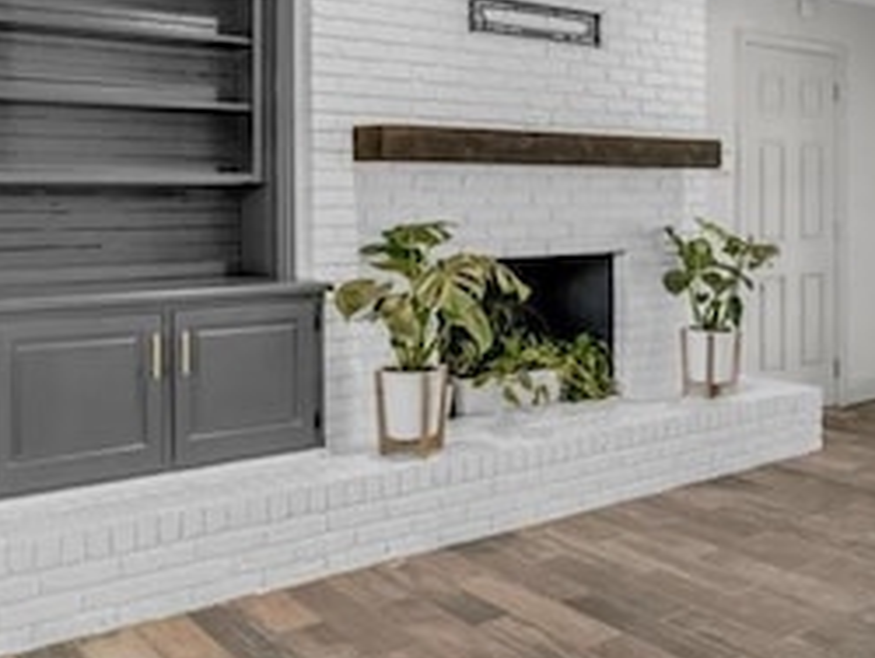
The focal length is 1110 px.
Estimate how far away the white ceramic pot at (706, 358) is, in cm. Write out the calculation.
Edges: (709, 328), (709, 398)
Actual size ≈ 34.0 cm
Apparent size = 398 − 328 = 70 px
Distance = focal length × actual size / apparent size = 1110 × 34.0 / 70 = 539.1 cm
